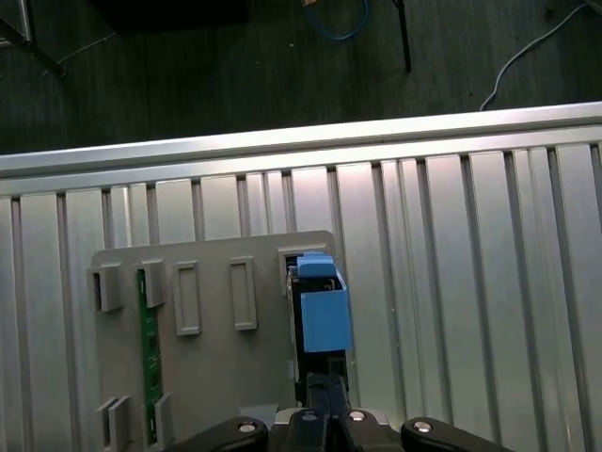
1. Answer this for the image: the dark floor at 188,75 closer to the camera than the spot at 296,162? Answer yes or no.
no
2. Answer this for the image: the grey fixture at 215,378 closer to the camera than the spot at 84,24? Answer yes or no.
yes
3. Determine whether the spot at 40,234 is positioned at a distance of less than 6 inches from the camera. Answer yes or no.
no
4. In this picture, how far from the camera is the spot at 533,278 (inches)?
12.8 inches
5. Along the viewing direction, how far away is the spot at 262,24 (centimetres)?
117.1 centimetres
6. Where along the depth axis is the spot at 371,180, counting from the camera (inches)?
12.8 inches
